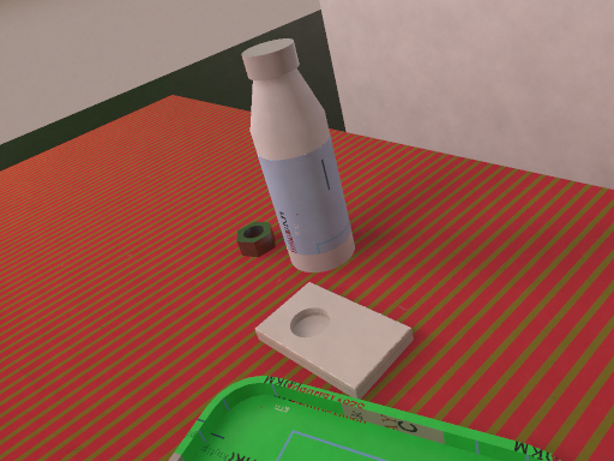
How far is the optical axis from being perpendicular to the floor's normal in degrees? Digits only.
32
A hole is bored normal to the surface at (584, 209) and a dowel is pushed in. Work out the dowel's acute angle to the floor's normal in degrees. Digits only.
0
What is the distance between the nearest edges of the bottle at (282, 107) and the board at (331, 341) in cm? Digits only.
2.0
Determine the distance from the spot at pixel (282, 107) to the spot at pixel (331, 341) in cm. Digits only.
13.1
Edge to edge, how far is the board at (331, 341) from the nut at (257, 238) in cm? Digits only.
6.4
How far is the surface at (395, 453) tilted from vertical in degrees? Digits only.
90
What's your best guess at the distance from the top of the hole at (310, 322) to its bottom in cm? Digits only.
0.6
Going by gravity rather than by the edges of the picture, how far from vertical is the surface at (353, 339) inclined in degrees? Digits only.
90
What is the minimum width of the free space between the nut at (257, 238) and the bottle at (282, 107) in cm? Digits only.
1.6
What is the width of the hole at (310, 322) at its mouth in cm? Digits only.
2.4
